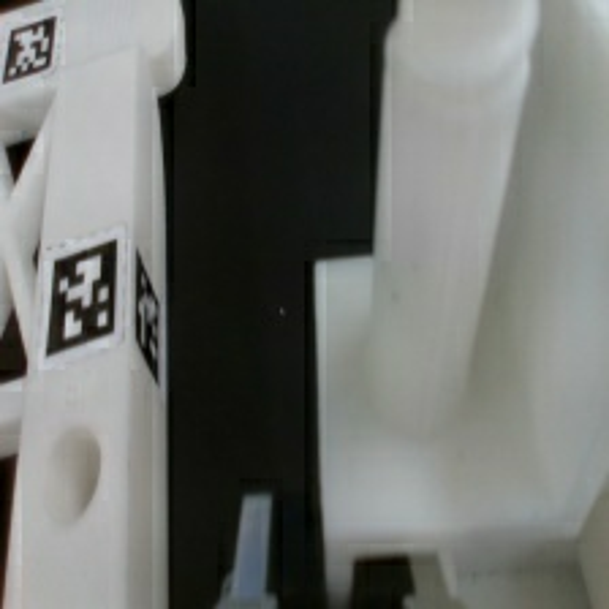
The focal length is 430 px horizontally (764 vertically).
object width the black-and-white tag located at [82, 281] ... 0.025 m
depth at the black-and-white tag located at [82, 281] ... 0.131 m
